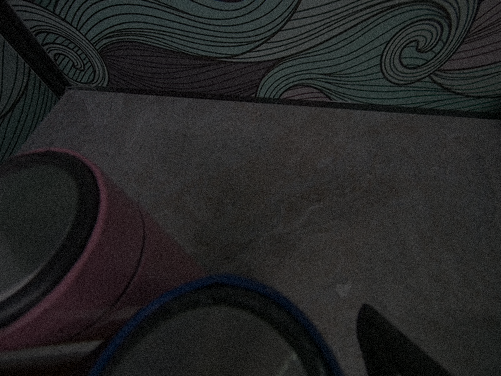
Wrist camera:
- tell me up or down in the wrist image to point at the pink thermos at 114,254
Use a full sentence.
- In image space, the end effector points at the pink thermos at 114,254 after moving up.
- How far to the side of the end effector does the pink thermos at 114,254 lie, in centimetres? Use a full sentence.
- I need to move sideways to line up with the pink thermos at 114,254, and the move is 5.0 centimeters to the left.
